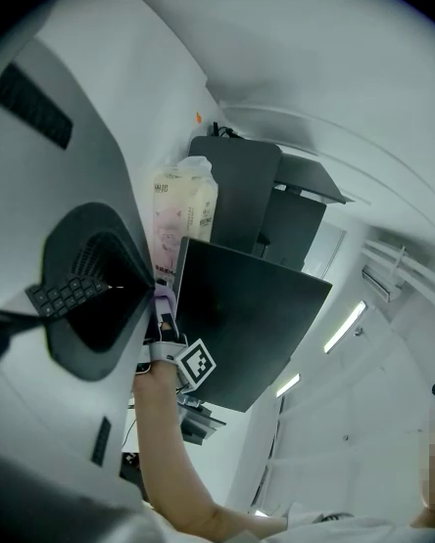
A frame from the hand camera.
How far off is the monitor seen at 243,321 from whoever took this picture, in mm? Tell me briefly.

Estimated at 313 millimetres.

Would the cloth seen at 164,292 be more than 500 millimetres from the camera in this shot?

no

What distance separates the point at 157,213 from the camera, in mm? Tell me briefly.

337 millimetres from the camera.

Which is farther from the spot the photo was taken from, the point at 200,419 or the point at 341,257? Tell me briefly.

the point at 341,257

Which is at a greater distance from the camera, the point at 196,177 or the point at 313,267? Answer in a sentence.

The point at 313,267 lies farther out.

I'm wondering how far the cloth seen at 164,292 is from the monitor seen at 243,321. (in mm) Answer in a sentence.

I'd say 181 millimetres.

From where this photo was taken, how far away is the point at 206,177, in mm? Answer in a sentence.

It's about 297 millimetres away.

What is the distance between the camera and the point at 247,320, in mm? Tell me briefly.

Maybe 311 millimetres.

